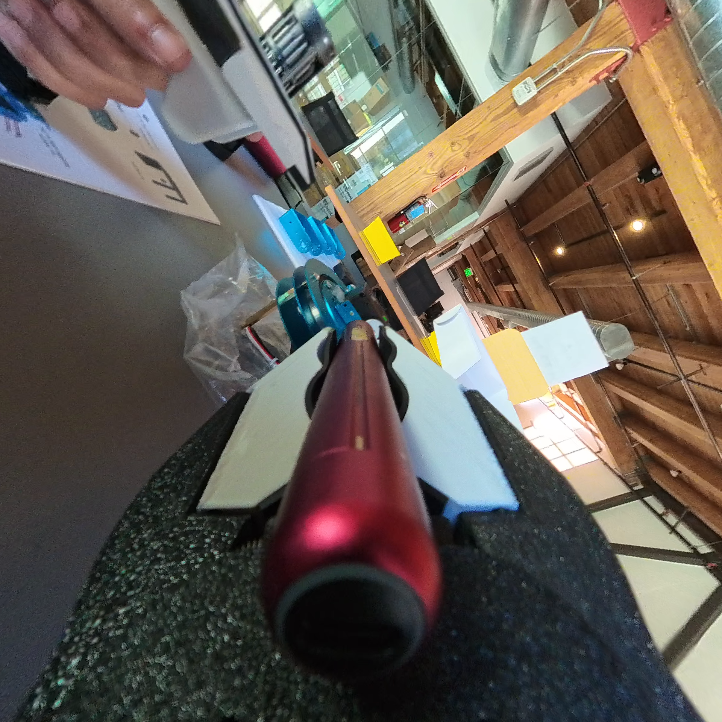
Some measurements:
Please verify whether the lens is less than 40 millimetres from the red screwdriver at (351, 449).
No

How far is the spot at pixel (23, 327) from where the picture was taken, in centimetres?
About 12.0 centimetres

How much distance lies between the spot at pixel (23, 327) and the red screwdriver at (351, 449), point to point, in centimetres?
About 15.1 centimetres

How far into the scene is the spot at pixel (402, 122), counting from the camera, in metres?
About 3.814 metres

